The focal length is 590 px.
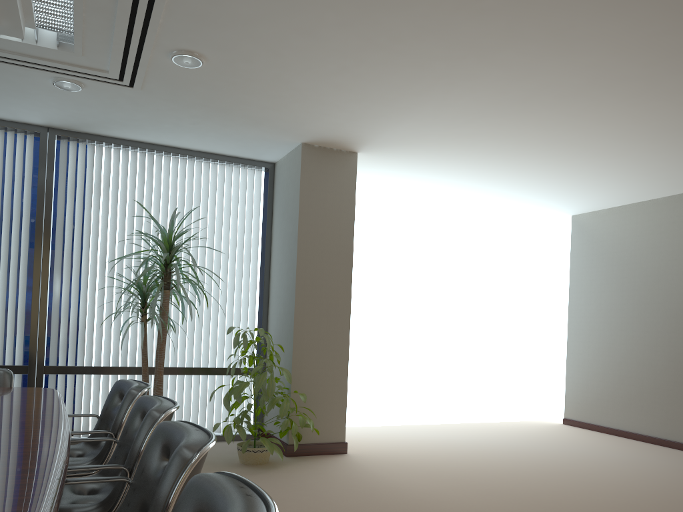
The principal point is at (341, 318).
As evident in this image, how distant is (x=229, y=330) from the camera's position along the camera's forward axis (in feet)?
17.5

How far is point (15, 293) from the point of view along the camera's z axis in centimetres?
553

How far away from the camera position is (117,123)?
5359 mm

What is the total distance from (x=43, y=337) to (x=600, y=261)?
6923 millimetres

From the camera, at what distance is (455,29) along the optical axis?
11.3 ft

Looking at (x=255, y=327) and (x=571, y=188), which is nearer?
(x=255, y=327)

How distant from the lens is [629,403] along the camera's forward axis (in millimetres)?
7557

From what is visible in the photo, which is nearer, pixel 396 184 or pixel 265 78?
pixel 265 78

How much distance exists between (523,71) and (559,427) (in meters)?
5.60

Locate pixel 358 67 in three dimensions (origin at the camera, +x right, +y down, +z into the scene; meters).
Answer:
(0.12, -1.71, 4.00)

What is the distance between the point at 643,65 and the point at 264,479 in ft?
13.3

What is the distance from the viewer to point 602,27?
3357 millimetres

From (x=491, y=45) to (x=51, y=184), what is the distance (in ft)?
13.7

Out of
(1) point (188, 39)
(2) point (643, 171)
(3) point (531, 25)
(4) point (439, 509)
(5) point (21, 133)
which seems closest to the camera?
(3) point (531, 25)

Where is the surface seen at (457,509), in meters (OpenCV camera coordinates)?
(0.84, 1.37, 4.22)

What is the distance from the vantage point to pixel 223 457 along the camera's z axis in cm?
551

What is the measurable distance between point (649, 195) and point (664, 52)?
13.0 ft

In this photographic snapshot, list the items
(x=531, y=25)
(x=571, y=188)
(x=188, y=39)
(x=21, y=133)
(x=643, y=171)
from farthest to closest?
1. (x=571, y=188)
2. (x=643, y=171)
3. (x=21, y=133)
4. (x=188, y=39)
5. (x=531, y=25)

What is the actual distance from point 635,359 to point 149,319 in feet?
19.5

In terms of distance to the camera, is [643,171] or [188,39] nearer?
[188,39]

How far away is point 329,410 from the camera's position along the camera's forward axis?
19.2 ft

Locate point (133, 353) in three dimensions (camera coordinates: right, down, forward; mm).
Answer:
(-2112, 351, 5980)

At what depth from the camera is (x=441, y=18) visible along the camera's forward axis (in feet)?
10.9
